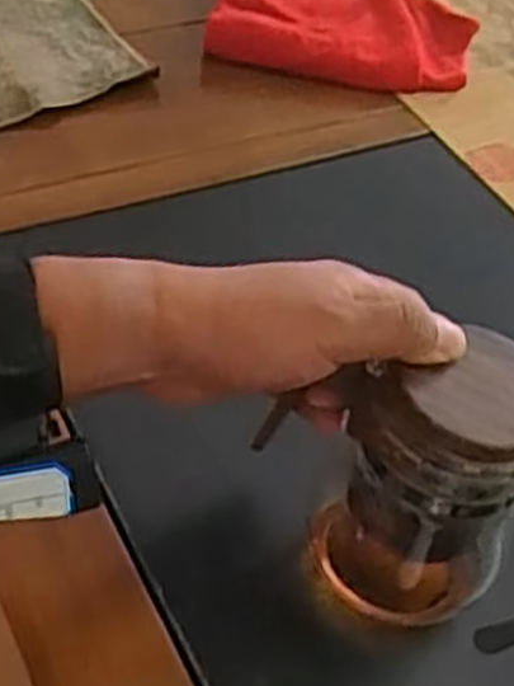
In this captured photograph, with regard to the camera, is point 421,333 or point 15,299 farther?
point 421,333

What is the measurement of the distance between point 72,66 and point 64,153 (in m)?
0.098

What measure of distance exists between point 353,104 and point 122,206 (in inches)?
8.76

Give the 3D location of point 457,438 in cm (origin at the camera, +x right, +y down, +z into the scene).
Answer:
(8.0, 3.8, 41.1)

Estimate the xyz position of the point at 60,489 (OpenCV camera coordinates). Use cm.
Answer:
(-7.9, 5.8, 40.7)

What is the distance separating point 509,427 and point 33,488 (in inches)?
7.61

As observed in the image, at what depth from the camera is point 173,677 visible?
0.456 meters

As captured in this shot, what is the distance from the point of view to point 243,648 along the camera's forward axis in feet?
1.600

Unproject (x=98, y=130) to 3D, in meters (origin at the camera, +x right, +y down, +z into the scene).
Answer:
(-0.115, -0.154, 0.729)

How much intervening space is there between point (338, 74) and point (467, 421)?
1.525ft

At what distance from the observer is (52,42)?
790 mm

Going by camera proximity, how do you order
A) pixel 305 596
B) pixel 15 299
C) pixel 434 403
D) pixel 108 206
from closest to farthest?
pixel 15 299
pixel 434 403
pixel 305 596
pixel 108 206

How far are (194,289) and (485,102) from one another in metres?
0.490

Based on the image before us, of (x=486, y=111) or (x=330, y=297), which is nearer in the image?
(x=330, y=297)

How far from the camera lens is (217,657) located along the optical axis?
19.04 inches

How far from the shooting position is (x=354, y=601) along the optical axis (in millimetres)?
494

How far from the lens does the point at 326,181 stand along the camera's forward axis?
0.732 m

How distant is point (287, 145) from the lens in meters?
0.752

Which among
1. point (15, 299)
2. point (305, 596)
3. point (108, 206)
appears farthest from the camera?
point (108, 206)

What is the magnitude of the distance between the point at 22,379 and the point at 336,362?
4.91 inches

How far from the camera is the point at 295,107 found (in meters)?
0.794

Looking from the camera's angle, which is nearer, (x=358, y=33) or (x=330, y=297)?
(x=330, y=297)

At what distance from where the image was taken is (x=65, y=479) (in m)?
0.406
